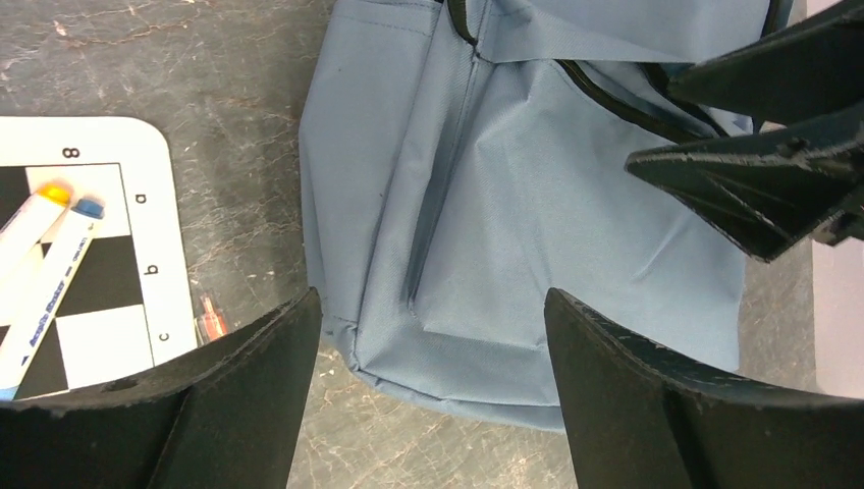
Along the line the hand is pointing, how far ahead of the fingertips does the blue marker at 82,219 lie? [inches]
2.5 inches
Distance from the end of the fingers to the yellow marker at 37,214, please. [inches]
7.7 inches
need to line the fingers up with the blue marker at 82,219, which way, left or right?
left
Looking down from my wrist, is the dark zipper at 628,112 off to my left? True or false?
false
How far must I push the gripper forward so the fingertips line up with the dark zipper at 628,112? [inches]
5.8 inches
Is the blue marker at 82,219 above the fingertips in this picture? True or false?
true
